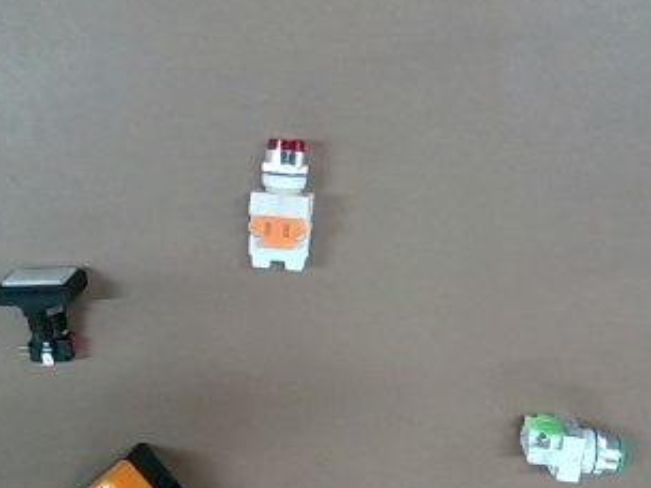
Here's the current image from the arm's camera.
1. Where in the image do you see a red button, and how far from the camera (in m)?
x=281, y=210, 0.523 m
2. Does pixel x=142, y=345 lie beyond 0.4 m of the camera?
Yes.
